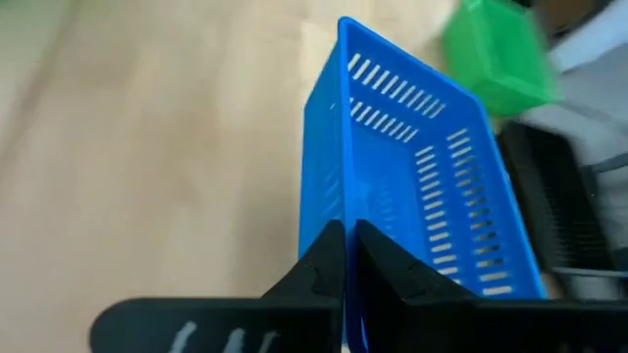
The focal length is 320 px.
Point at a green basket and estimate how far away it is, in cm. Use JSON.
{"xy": [496, 33], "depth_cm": 45.6}
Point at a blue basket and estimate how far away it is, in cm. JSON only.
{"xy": [404, 171], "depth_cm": 21.0}
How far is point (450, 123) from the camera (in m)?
0.20
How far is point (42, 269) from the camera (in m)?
0.17
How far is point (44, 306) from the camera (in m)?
0.17
